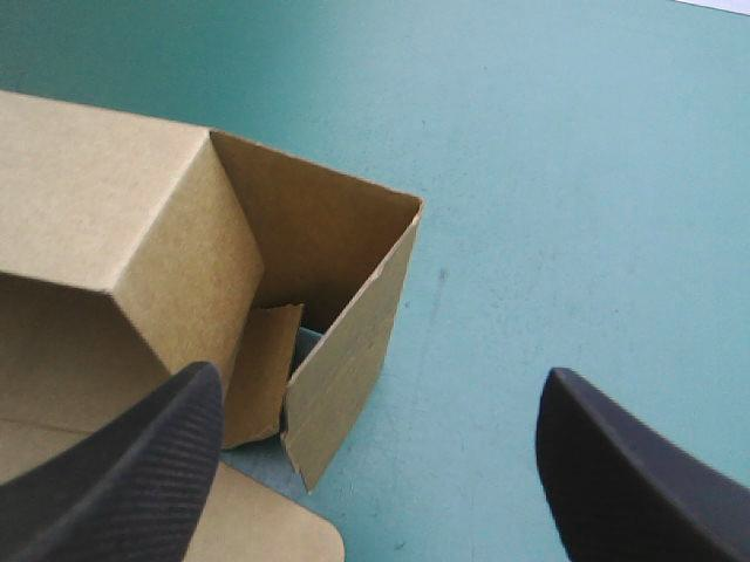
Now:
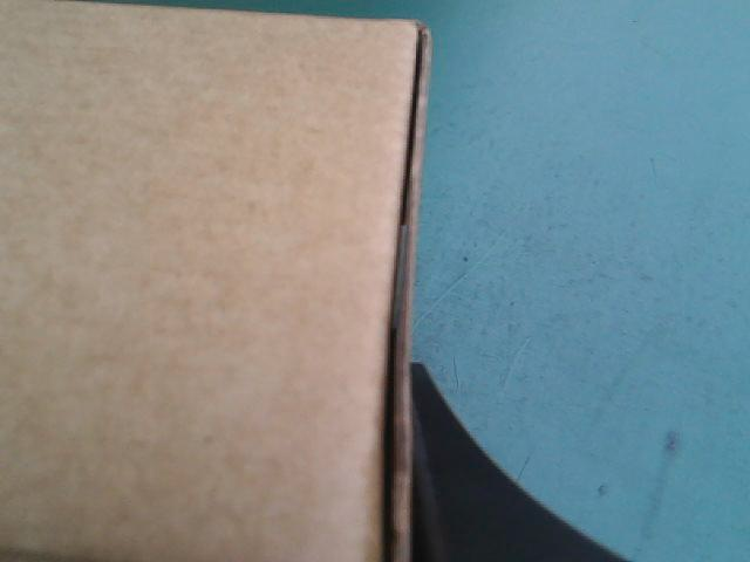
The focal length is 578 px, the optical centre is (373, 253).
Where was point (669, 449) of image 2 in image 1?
[442, 278]
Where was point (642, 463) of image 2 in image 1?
[428, 287]
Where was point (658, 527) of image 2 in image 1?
[438, 317]
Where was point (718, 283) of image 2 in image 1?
[464, 187]
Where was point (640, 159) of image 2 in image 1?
[416, 122]
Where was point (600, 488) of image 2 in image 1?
[406, 304]
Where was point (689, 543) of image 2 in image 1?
[455, 322]
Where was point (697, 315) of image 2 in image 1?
[453, 206]
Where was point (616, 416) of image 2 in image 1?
[412, 266]
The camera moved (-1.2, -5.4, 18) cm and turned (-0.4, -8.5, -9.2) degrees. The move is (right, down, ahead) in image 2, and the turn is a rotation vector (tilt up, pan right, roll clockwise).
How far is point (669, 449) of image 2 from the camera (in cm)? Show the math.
Match in image 1: (442, 278)
Lens distortion: small
Without the rotation = (442, 278) rotated by (0.4, 8.5, 9.2) degrees = (526, 293)
Disparity in y = 293 - 449 = -156 px
Pixels from centre = 293 - 253 = 40 px
Depth = (focal length · move down - pixels from centre · move ahead) / disparity = (578 · (-5.4) - 40 · 18) / (-156) = (-3121.2 - 720) / (-156) = -3841.2 / (-156) = 24.6 cm
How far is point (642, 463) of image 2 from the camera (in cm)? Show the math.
Match in image 1: (428, 287)
Lens distortion: small
Without the rotation = (428, 287) rotated by (0.4, 8.5, 9.2) degrees = (510, 299)
Disparity in y = 299 - 463 = -164 px
Pixels from centre = 299 - 253 = 46 px
Depth = (focal length · move down - pixels from centre · move ahead) / disparity = (578 · (-5.4) - 46 · 18) / (-164) = (-3121.2 - 828) / (-164) = -3949.2 / (-164) = 24.1 cm
